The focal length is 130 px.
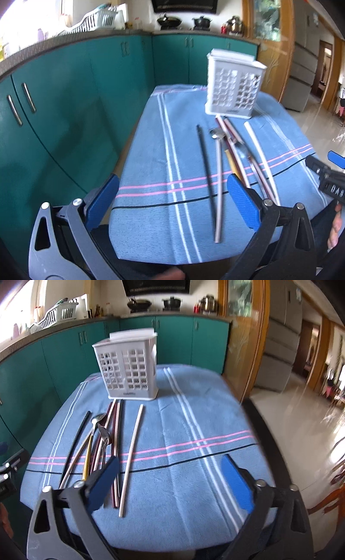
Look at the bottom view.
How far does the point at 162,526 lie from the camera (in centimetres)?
13.0

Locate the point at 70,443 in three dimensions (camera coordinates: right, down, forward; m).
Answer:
(-0.211, 0.049, 0.219)

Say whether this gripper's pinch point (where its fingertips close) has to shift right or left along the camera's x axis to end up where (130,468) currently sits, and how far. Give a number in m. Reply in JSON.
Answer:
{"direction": "left", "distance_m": 0.065}

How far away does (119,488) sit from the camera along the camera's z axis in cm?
16.7

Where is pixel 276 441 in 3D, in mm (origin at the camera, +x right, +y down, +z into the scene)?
(875, 180, 838)

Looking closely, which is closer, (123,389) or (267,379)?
(123,389)

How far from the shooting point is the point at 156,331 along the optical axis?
1.226m

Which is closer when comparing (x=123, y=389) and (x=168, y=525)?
(x=168, y=525)

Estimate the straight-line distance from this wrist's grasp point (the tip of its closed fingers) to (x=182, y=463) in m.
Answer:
0.083

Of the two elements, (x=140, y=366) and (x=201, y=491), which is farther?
(x=140, y=366)

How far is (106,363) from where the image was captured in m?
0.258

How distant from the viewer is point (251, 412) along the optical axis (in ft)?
3.564

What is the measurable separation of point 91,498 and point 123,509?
11.4cm

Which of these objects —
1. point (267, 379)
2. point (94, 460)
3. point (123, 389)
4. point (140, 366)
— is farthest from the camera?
point (267, 379)

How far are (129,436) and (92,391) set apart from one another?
23.7 cm

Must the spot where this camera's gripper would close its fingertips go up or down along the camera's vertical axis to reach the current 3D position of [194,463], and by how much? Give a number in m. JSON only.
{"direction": "down", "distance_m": 0.033}

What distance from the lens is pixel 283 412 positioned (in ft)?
3.708

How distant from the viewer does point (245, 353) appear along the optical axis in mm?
942

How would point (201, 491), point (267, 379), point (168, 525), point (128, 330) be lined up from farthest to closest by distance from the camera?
point (267, 379) → point (128, 330) → point (201, 491) → point (168, 525)

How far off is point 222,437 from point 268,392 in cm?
176.2

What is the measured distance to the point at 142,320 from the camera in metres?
1.133

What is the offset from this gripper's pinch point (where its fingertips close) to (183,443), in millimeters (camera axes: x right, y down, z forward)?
(22, 5, 104)

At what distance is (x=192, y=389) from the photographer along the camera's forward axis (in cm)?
35.7

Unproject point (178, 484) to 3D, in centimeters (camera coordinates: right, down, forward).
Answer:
(1.1, 9.3, 17.7)

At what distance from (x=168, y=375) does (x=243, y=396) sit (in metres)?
0.944

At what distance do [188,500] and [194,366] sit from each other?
1580mm

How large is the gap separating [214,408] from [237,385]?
109.1 centimetres
